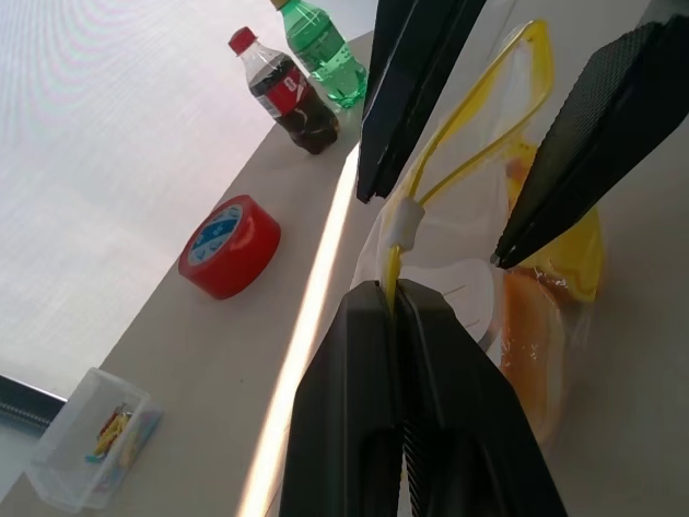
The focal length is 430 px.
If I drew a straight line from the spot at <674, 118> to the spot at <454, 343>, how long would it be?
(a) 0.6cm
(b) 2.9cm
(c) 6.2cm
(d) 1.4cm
c
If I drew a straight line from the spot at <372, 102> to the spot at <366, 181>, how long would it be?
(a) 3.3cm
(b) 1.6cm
b
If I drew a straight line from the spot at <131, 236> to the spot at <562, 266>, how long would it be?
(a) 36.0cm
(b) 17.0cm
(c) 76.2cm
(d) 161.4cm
c
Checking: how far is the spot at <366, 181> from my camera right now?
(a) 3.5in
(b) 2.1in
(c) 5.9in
a
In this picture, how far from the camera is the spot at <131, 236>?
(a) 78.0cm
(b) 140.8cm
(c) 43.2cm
a
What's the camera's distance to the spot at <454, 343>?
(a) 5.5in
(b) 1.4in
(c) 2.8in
c
